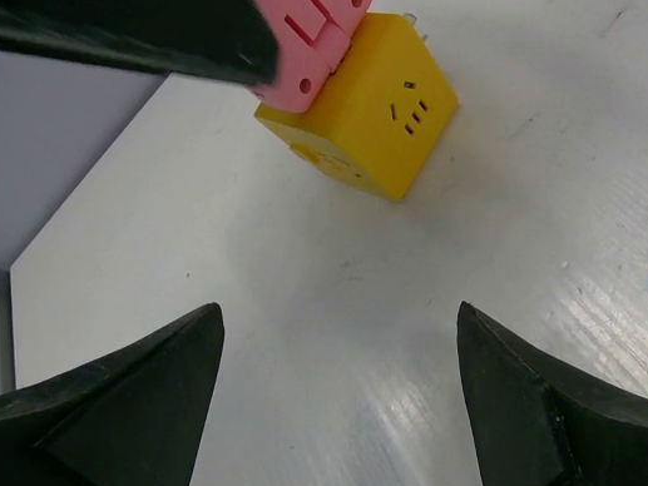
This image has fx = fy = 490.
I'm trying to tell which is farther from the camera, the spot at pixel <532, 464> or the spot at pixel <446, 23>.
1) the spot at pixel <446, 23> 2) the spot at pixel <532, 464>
1)
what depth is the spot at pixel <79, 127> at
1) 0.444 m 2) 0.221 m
1)
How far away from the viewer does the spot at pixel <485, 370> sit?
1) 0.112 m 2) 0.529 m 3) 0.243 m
1)
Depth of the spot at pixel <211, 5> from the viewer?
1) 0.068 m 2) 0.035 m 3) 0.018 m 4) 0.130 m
4)
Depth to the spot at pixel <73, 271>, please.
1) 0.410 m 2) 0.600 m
1)
